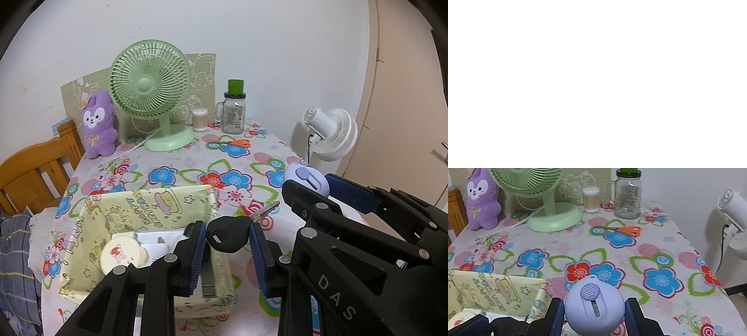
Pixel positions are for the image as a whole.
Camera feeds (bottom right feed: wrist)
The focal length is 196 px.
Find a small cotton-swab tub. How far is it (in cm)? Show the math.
Pixel: (591, 199)
Edge pixels: (590, 186), (592, 213)
Size in pixels = √((592 − 590)² + (213 − 186)²) = 27 px
Actual size ≈ 8.6 cm
Distance = focal length × actual size / size in pixels = 196 × 8.6 / 27 = 62.4 cm
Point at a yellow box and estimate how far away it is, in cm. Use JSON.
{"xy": [490, 287], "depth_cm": 25.8}
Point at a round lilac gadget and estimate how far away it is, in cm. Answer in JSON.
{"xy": [594, 309], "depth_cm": 11.7}
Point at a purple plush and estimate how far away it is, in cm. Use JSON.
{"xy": [480, 198], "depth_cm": 52.4}
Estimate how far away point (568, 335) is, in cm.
27.7
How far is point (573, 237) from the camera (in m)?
0.50
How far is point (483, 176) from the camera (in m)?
0.52
